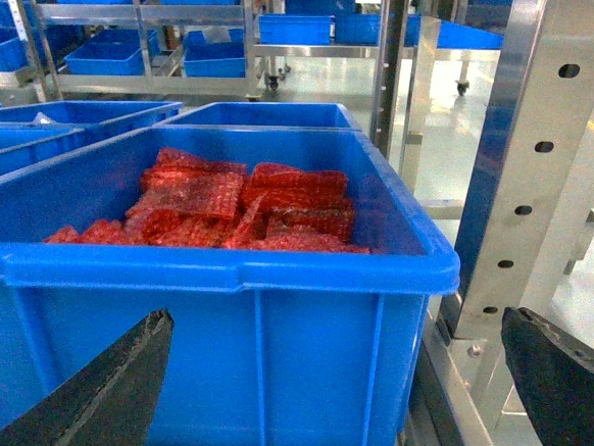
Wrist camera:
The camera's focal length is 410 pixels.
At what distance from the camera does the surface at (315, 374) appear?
The camera is 244 mm from the surface at (315, 374).

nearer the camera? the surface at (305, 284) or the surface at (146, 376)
The surface at (146, 376).

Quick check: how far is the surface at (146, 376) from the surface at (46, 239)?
Roughly 372 mm.

